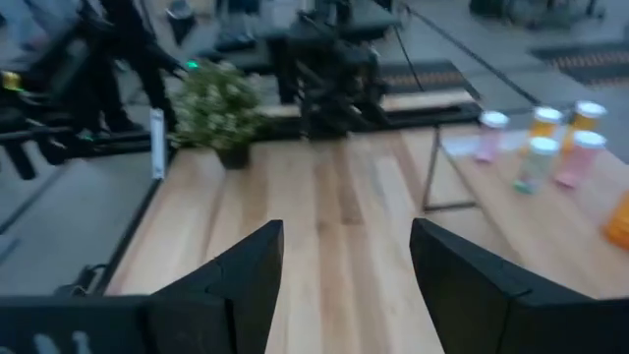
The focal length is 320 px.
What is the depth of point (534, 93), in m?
2.586
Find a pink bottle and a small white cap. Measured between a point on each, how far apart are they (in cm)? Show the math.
Pink bottle: pixel (577, 161), depth ≈ 34.9 cm
Small white cap: pixel (494, 119), depth ≈ 37.8 cm
Difference in the image plane ≈ 9.3 cm
Depth difference = 37.8 - 34.9 = 2.9 cm
Total distance = √(difference in the image plane² + depth difference²) = √(9.3² + 2.9²) = 9.7 cm
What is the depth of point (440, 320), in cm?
8.5
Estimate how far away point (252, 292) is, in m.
0.072
